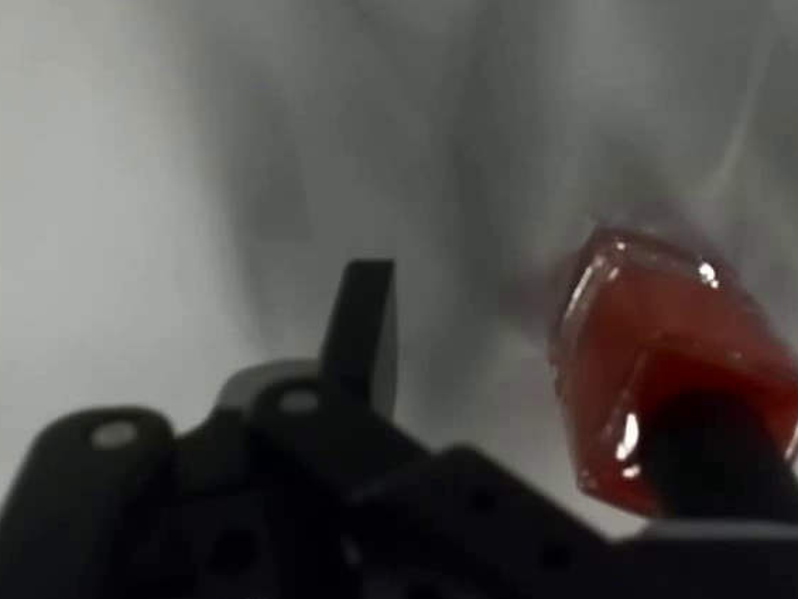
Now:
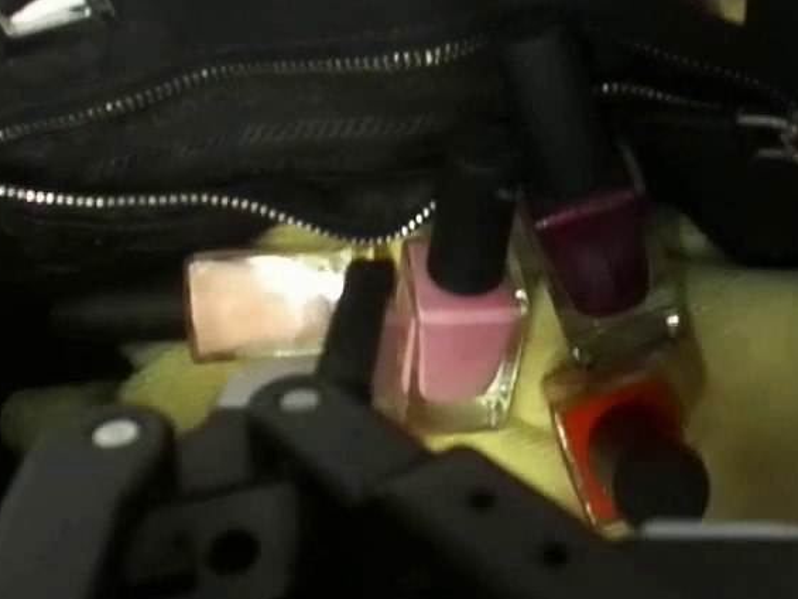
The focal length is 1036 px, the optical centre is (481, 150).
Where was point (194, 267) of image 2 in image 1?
out of view
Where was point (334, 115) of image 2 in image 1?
out of view
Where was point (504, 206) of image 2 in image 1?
out of view
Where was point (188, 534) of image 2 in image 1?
on the gripper
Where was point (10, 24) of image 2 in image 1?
out of view
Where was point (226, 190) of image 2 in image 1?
out of view
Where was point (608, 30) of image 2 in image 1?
out of view
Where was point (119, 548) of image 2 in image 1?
on the gripper
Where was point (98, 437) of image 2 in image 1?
on the gripper
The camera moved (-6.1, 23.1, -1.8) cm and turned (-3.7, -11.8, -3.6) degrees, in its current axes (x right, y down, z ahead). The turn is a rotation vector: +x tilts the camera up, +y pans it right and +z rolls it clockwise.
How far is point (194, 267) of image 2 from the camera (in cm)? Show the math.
Match in image 1: out of view, so can't triangulate
Depth ~ 25.0 cm
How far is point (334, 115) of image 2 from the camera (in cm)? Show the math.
Match in image 1: out of view, so can't triangulate
Depth ~ 22.6 cm
